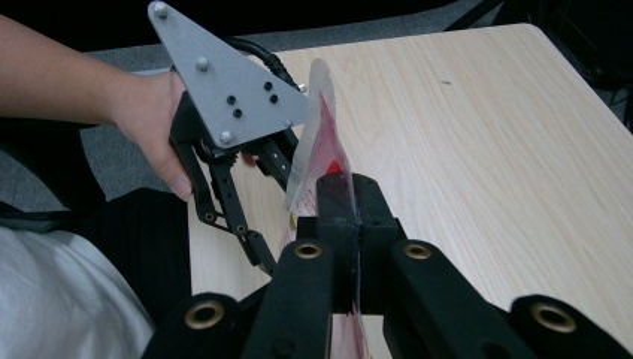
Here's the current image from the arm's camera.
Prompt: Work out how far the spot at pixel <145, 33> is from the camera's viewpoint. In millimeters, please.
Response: 1168 millimeters.

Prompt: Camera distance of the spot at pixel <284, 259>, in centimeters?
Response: 6.8 centimeters.

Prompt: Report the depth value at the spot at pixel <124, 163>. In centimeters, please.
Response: 109.5 centimeters.

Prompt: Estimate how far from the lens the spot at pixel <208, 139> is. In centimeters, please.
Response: 19.9 centimeters.

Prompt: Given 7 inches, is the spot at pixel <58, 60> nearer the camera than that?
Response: No.

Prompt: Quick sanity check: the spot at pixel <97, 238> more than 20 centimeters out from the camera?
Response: Yes.

